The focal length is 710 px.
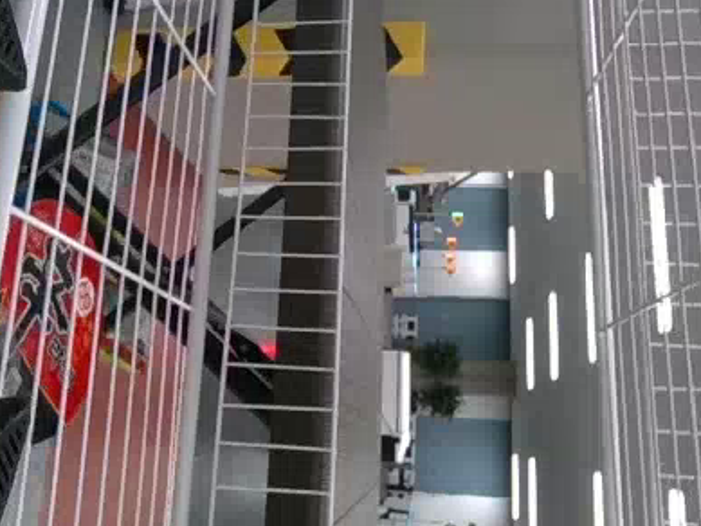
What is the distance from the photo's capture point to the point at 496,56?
1.62m

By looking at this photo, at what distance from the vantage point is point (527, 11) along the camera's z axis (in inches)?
63.28

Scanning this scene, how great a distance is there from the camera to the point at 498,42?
1.60 m

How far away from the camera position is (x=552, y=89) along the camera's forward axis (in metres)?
1.75

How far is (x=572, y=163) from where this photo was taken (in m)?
2.15
